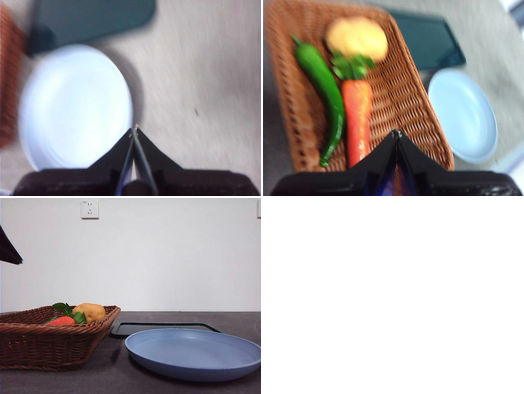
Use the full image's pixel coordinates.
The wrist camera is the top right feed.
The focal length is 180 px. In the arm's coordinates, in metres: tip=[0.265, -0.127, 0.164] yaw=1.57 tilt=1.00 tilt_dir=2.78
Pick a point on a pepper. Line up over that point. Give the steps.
Pepper: pixel (324, 94)
Spot straight below the gripper: (342, 172)
Offset right in the image ≈ -0.046 m
Offset up in the image ≈ 0.085 m
Image right, in the arm's axes = (cos(yaw), sin(yaw)) = (cos(1.57), sin(1.57)) = (0.001, 1.000)
Image up, in the arm's axes = (-sin(yaw), cos(yaw)) = (-1.000, 0.001)
Move = offset right × image right + offset up × image up = -0.046 × (0.001, 1.000) + 0.085 × (-1.000, 0.001) = (-0.085, -0.046) m
Goal = tip + move = (0.265, -0.127) + (-0.085, -0.046) = (0.180, -0.173) m
Distance to move = √((-0.085)² + (-0.046)²) = 0.097 m
Lined up before moving (within 0.02 m)? 0.097 ≥ 0.02, so no
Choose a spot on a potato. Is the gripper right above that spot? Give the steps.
Potato: pixel (357, 37)
Spot straight below the gripper: (342, 172)
Offset right in the image ≈ -0.023 m (measured parallel to the ground, though from here the point appears right of the landing spot)
Offset up in the image ≈ 0.165 m
Image right, in the arm's axes = (cos(yaw), sin(yaw)) = (cos(1.57), sin(1.57)) = (0.001, 1.000)
Image up, in the arm's axes = (-sin(yaw), cos(yaw)) = (-1.000, 0.001)
Move = offset right × image right + offset up × image up = -0.023 × (0.001, 1.000) + 0.165 × (-1.000, 0.001) = (-0.165, -0.023) m
Goal = tip + move = (0.265, -0.127) + (-0.165, -0.023) = (0.100, -0.150) m
Distance to move = √((-0.165)² + (-0.023)²) = 0.167 m
Lined up (within 0.02 m)? 0.167 ≥ 0.02, so no
